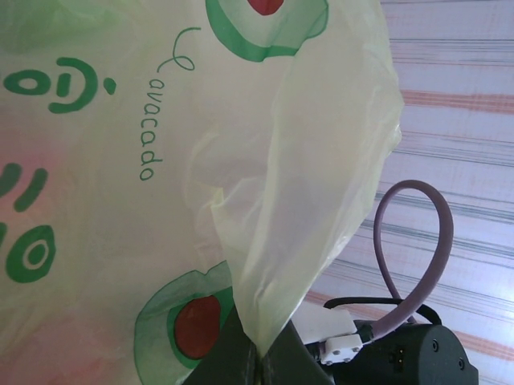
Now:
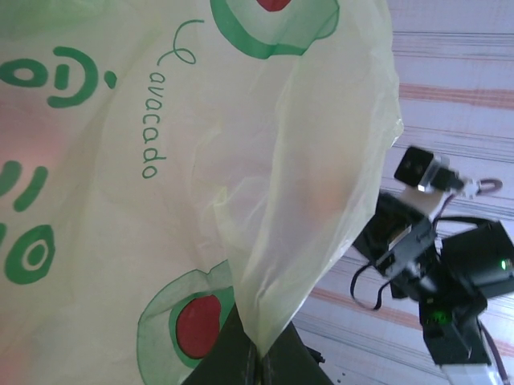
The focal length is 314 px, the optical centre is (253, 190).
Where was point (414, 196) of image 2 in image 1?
moved
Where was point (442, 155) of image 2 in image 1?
[442, 159]
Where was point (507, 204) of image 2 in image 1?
[507, 208]
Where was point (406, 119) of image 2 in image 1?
[404, 124]
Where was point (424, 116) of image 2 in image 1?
[423, 121]
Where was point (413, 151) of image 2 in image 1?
moved
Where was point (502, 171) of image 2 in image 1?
[502, 175]
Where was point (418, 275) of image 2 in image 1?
moved
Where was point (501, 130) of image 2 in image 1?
[499, 134]
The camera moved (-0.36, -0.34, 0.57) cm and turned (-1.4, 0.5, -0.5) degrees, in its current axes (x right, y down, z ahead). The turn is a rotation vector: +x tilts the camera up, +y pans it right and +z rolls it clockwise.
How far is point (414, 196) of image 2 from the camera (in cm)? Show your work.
Same point in image 1: it moved, so can't triangulate
Depth ~ 32.5 cm
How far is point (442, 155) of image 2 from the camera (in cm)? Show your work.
Same point in image 1: (442, 159)
Lens distortion: small
With the camera's turn undone = (442, 159) rotated by (1.4, -0.5, 0.5) degrees = (439, 153)
Disparity in x = 439 - 442 = -3 px, too small to triangulate
Depth ~ 67.1 cm
